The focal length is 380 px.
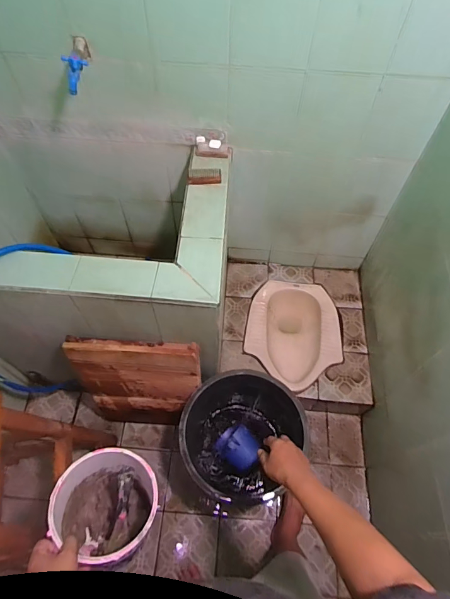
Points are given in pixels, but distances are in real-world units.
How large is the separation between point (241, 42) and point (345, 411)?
138.0 cm

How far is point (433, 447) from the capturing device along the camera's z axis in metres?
1.017

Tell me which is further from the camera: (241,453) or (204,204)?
(241,453)

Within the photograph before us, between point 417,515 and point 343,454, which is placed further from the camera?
point 343,454

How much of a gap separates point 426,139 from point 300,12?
0.525 meters

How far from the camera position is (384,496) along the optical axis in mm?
1324

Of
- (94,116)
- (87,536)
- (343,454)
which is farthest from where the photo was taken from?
(343,454)

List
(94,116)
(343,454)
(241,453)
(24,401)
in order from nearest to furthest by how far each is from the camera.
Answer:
(94,116) < (241,453) < (343,454) < (24,401)

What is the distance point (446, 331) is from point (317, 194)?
645 millimetres

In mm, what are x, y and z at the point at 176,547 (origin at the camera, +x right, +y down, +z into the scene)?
(-181, 932, 1406)

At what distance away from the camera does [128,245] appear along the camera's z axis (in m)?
1.731

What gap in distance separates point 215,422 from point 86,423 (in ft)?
1.986

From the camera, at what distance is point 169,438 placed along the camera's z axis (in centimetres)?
155.2

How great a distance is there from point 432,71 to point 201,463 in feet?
4.678

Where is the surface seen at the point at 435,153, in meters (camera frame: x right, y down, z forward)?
(0.611, -0.426, 1.090)

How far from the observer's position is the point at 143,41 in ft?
3.214

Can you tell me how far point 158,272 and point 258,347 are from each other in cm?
72.1

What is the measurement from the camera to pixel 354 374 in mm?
1504

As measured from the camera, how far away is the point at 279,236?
151.0 cm

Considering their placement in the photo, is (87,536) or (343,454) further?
(343,454)

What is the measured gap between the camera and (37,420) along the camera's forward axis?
1.022 m

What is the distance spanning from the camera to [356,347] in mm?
1562

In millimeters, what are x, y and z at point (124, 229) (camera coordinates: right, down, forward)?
(-438, -306, 1633)
